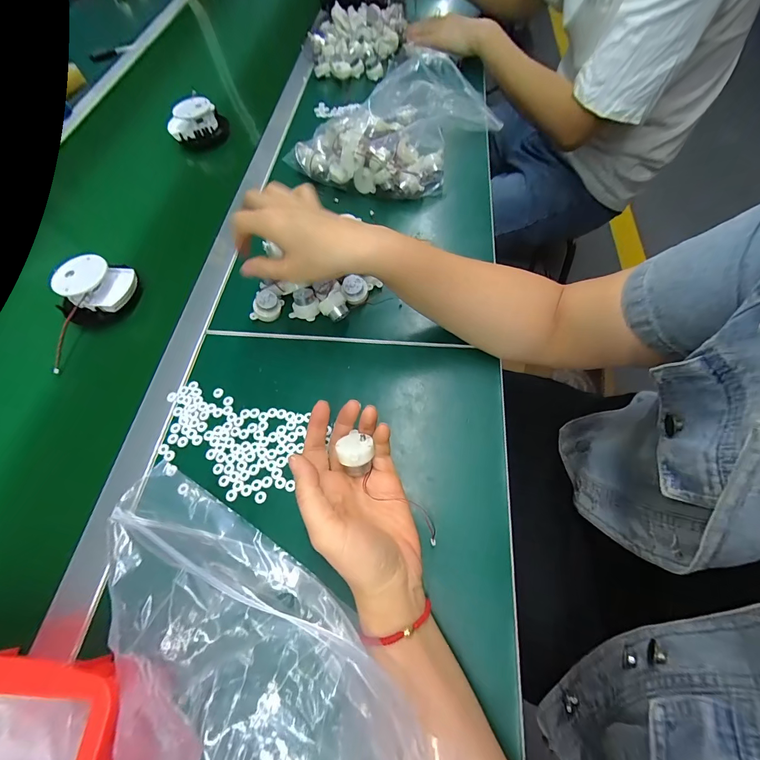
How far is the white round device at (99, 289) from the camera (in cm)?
44.4
